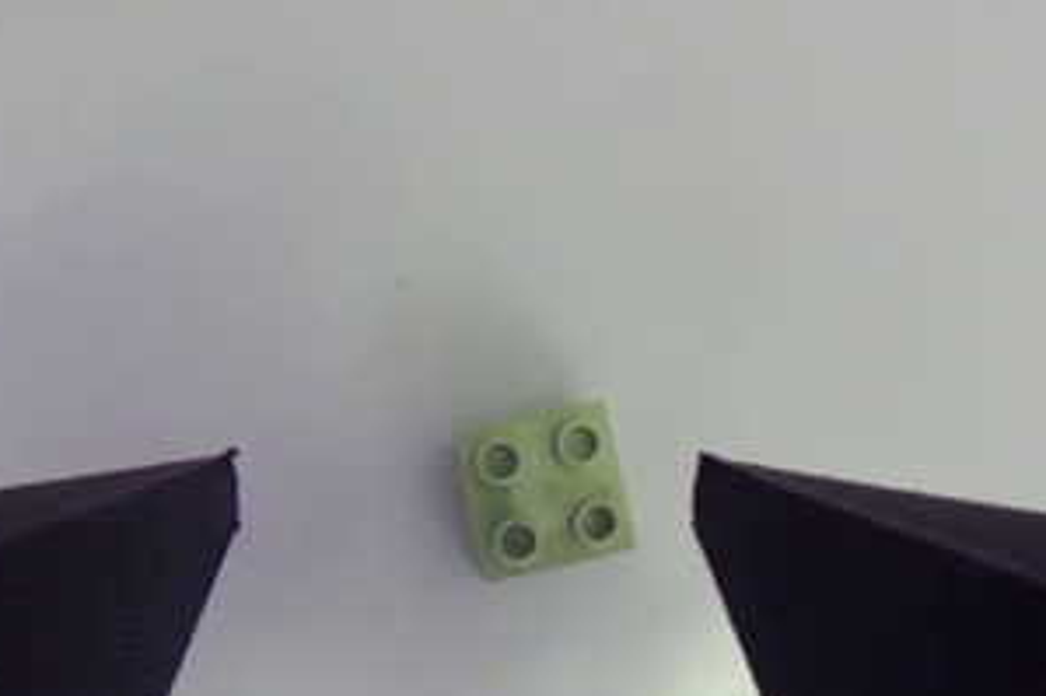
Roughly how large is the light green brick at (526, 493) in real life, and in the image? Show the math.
True size ≈ 3.2 cm
Edges: (467, 507), (621, 472)
Size in the image = sqrt((621 - 467)^2 + (507 - 472)^2) = 158 px
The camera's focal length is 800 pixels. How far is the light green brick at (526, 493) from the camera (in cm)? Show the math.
Distance = focal length * true size / size in the image = 800 * 3.2 / 158 = 16.2 cm
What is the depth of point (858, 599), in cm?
6.7
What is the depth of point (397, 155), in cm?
19.7
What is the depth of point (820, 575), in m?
0.07
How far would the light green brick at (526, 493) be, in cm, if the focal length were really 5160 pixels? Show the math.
Distance = focal length * true size / size in the image = 5160 * 3.2 / 158 = 104.5 cm
